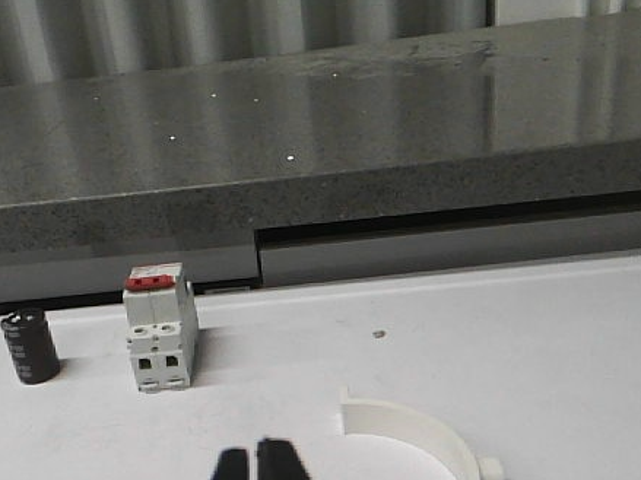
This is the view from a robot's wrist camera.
The longest visible dimension of the small black cylinder @ (25, 328) is 5.3 cm.
The width across the small black cylinder @ (25, 328) works out to 2.8 cm.
The estimated depth of the small black cylinder @ (25, 328) from the camera is 48.9 cm.
